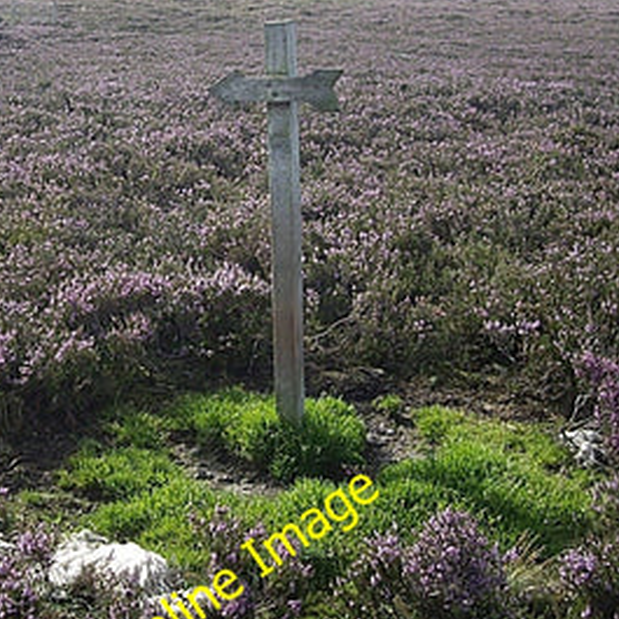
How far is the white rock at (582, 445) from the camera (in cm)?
527.0
